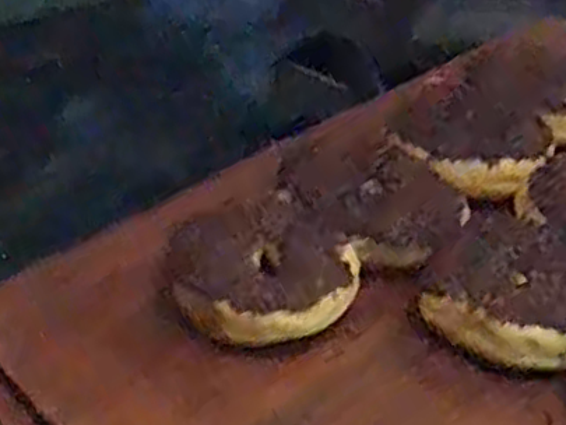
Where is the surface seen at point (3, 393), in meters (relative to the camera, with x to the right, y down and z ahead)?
(-0.132, 0.085, 0.425)

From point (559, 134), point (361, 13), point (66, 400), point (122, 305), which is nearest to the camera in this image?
point (66, 400)

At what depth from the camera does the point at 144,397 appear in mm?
421

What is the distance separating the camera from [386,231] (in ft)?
1.620

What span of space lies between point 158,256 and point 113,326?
0.159ft

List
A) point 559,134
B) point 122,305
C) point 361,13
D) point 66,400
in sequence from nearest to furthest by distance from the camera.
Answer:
point 66,400 → point 122,305 → point 559,134 → point 361,13

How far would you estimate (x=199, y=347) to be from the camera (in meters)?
0.438

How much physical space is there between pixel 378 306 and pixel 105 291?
0.139 m

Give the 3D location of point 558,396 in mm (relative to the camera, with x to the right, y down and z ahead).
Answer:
(129, 86, 439)

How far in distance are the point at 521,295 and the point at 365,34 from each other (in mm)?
780

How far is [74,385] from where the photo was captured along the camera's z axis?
1.391ft

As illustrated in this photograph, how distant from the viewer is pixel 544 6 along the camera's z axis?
3.156 ft

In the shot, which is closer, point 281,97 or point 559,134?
point 559,134

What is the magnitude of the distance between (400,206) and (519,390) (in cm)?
12.0

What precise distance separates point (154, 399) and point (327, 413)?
0.263 feet

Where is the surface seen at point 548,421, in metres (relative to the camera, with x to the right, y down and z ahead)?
(0.121, 0.096, 0.428)

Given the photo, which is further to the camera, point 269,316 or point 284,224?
point 284,224

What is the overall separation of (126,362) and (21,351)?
5.4 centimetres

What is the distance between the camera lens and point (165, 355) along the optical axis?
436mm

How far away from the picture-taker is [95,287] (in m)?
0.471

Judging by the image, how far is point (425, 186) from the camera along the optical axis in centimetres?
52.7

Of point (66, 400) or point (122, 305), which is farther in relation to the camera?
point (122, 305)

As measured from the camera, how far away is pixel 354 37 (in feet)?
3.890
